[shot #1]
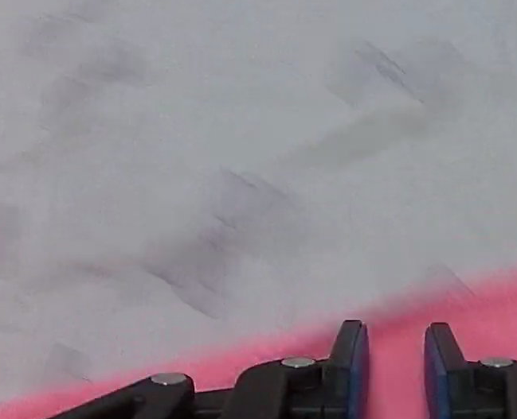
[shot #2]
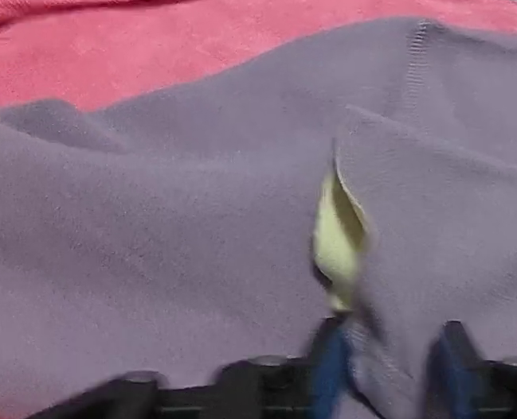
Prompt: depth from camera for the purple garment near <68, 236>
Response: Its depth is about 15.5cm.

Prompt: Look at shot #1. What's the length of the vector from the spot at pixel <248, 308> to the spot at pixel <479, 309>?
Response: The distance is about 6.7cm.

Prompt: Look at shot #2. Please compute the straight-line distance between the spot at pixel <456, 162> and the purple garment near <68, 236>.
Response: approx 11.1cm

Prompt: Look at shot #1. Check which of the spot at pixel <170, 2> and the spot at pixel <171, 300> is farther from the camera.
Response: I think the spot at pixel <170, 2>.

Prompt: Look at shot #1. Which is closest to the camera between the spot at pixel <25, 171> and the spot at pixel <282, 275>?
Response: The nearer one is the spot at pixel <282, 275>.

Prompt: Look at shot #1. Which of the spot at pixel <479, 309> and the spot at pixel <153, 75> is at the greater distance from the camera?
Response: It would be the spot at pixel <153, 75>.

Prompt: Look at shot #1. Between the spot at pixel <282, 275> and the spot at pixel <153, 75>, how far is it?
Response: Roughly 11.4cm in a straight line.

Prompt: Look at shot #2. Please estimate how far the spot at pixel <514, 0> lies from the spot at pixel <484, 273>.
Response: Looks like 16.2cm.

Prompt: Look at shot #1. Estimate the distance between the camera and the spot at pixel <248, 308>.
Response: Depth: 17.7cm.

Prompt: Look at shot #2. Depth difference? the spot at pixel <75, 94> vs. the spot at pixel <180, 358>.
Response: About 6.0cm.

